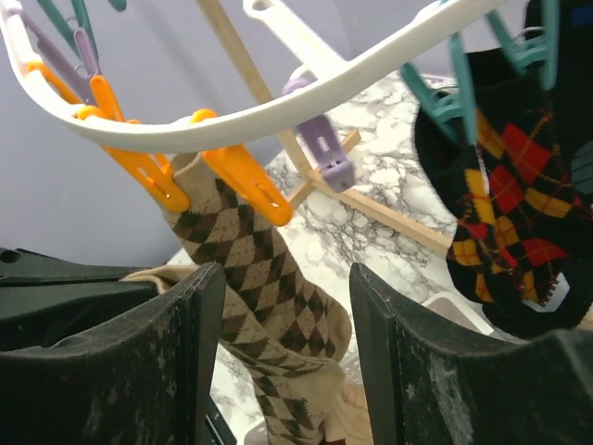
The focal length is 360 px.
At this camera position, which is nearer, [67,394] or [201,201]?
[67,394]

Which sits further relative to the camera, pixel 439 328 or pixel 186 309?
pixel 186 309

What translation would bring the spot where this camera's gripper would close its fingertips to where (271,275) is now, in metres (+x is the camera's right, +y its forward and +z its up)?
(-0.017, 0.150, -0.022)

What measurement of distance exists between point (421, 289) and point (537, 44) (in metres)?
0.364

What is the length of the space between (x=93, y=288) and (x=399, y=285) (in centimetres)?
40.9

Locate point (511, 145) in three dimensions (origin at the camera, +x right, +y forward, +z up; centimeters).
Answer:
(13.4, 22.7, 5.0)

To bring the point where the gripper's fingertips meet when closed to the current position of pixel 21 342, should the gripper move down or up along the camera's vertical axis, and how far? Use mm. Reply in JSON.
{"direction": "down", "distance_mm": 47}

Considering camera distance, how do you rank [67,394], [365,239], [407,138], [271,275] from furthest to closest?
1. [407,138]
2. [365,239]
3. [271,275]
4. [67,394]

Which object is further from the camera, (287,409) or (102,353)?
(287,409)

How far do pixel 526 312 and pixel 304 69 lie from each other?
1.214 feet

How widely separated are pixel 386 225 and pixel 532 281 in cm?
25.4

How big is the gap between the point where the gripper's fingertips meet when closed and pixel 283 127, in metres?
0.061

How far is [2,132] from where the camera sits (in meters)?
0.545

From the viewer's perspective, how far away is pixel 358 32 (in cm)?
82.5

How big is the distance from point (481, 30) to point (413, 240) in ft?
1.264

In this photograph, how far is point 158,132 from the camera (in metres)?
0.152

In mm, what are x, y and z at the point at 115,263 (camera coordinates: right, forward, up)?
(-379, 744, -80)

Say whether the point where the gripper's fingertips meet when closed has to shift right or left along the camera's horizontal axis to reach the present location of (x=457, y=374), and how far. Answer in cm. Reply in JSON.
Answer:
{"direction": "right", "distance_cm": 2.6}

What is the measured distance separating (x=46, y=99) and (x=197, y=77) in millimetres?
554

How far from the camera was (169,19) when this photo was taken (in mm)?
614

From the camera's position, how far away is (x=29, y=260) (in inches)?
8.04

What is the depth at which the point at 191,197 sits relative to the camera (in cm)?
22.5

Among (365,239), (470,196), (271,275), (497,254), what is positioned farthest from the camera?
(365,239)

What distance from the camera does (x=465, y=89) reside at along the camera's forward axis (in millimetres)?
175

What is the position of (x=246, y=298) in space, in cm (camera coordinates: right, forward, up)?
(-4.1, 28.6, -5.7)

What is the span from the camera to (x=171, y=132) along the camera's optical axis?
15.0 centimetres

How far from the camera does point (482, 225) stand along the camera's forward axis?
0.207 meters
